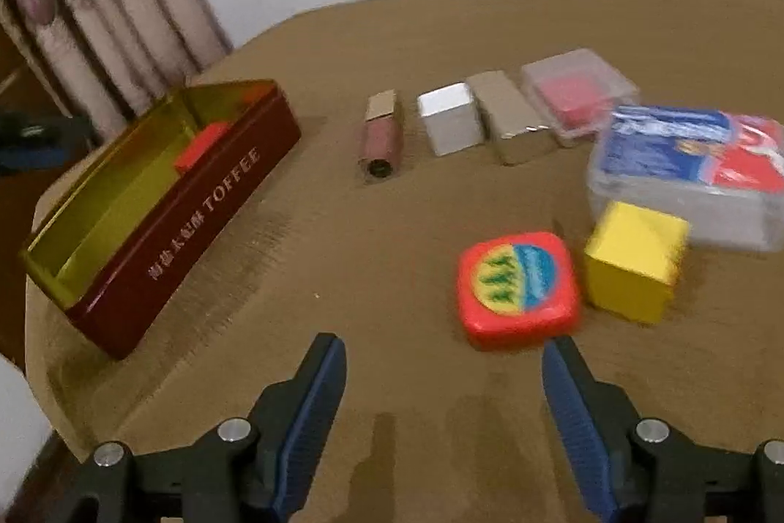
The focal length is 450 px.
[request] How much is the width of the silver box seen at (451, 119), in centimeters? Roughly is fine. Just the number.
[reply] 3
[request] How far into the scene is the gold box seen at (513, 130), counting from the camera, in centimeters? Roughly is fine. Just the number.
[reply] 23
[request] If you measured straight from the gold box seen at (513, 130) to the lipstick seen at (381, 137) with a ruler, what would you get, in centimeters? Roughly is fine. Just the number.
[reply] 8
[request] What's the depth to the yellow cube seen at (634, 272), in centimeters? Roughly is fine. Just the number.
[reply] 14
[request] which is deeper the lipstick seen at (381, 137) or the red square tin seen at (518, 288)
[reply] lipstick
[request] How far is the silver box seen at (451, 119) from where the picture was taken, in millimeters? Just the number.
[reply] 246
